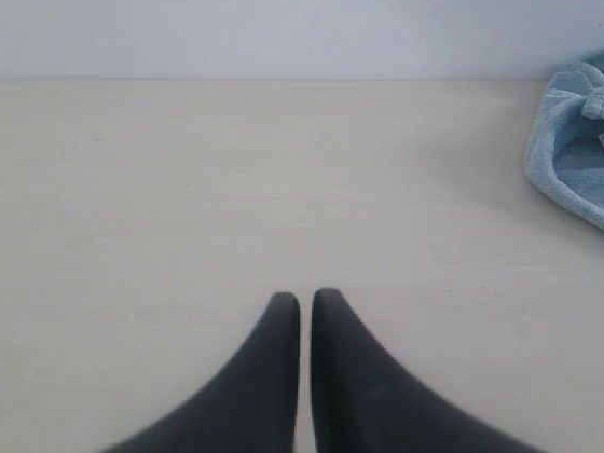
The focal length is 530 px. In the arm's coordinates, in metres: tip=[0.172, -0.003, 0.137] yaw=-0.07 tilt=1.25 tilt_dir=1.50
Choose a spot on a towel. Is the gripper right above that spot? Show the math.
Towel: pixel (598, 161)
Spot straight below the gripper: below the picture
Offset right in the picture ≈ 0.255 m
Offset up in the picture ≈ 0.319 m
Picture right, in the arm's axes = (cos(yaw), sin(yaw)) = (cos(-0.07), sin(-0.07)) = (0.998, -0.070)
Picture up, in the arm's axes = (-sin(yaw), cos(yaw)) = (0.070, 0.998)
Move = offset right × picture right + offset up × picture up = 0.255 × (0.998, -0.070) + 0.319 × (0.070, 0.998) = (0.277, 0.301) m
New position = tip + move = (0.172, -0.003) + (0.277, 0.301) = (0.449, 0.298) m
Length of the move = √(0.277² + 0.301²) = 0.409 m
Lined up (within 0.02 m)? 0.409 ≥ 0.02, so no
